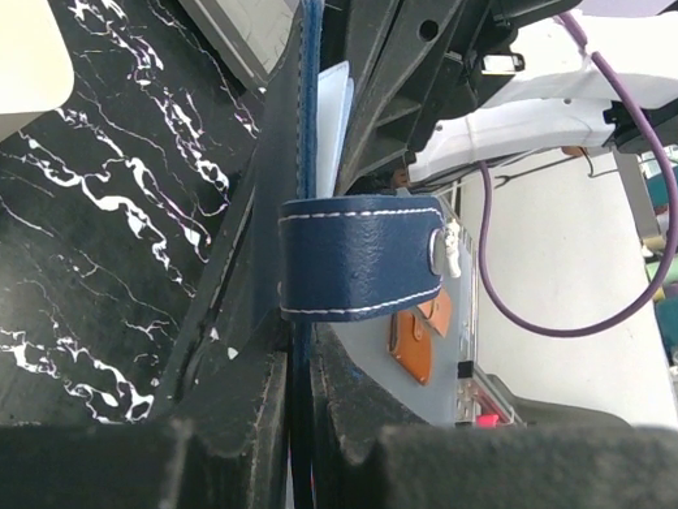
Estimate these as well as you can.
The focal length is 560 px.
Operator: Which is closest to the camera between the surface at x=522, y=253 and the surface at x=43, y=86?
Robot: surface at x=43, y=86
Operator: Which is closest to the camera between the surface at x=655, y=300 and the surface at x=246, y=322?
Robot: surface at x=246, y=322
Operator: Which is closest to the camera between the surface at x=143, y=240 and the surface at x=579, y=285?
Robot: surface at x=143, y=240
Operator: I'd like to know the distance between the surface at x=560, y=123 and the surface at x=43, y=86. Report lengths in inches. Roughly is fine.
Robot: 17
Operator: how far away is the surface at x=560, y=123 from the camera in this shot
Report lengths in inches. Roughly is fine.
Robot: 21
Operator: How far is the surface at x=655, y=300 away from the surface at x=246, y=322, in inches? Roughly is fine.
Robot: 103
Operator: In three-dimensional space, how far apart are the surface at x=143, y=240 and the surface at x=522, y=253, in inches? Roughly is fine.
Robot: 114
